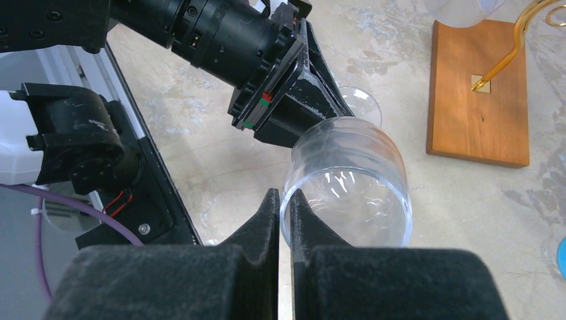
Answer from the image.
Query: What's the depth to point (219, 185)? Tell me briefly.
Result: The z-distance from the camera to point (219, 185) is 14.8 in.
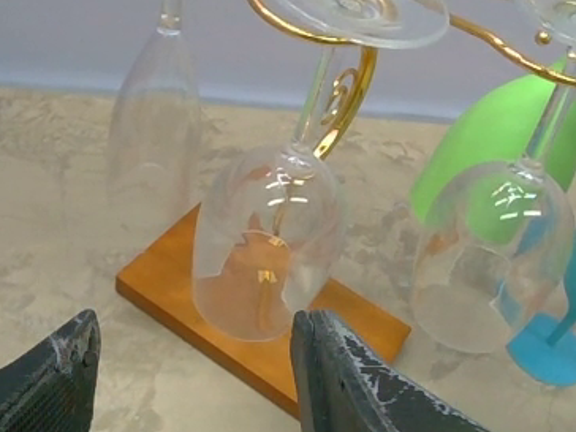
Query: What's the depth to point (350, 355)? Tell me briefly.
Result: The z-distance from the camera to point (350, 355) is 4.5 in.
